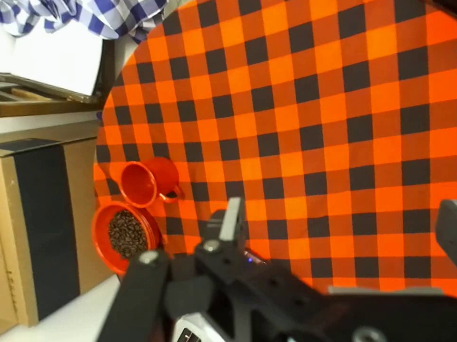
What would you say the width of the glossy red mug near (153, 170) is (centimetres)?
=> The breadth of the glossy red mug near (153, 170) is about 11.9 centimetres.
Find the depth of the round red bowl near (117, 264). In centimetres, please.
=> In this image, the depth of the round red bowl near (117, 264) is roughly 80.5 centimetres.
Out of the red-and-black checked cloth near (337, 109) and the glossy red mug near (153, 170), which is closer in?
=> Comparing how far the red-and-black checked cloth near (337, 109) and the glossy red mug near (153, 170) are from the camera, the nearer is the red-and-black checked cloth.
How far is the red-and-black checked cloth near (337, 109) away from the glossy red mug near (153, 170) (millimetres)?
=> From the red-and-black checked cloth near (337, 109) to the glossy red mug near (153, 170) it is 354 millimetres.
